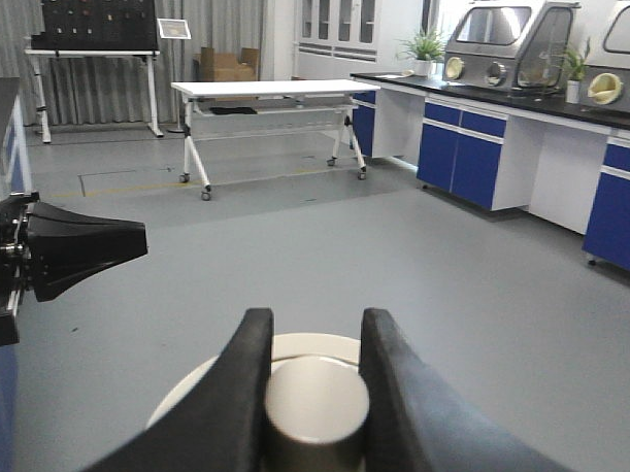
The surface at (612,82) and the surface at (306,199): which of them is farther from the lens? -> the surface at (306,199)
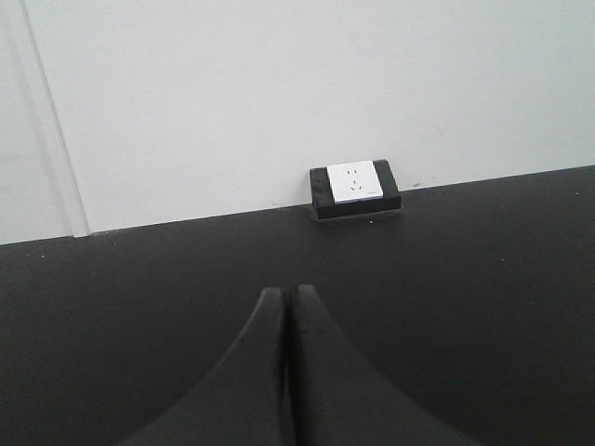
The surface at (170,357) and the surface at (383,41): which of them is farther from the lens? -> the surface at (383,41)
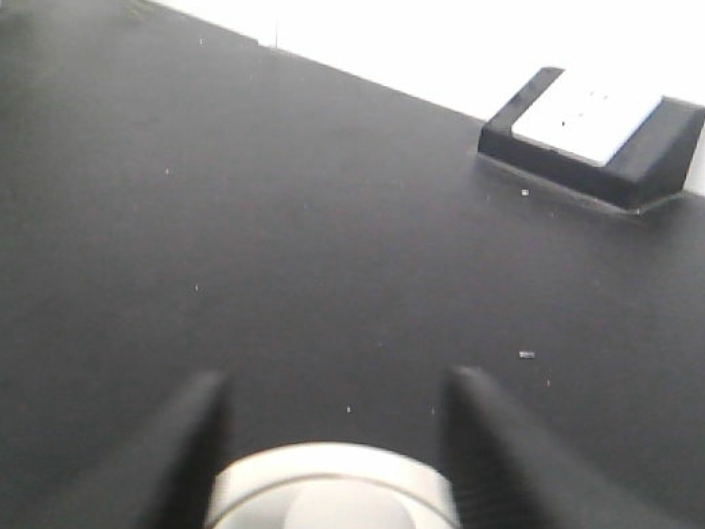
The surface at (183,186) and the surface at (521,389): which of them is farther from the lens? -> the surface at (183,186)
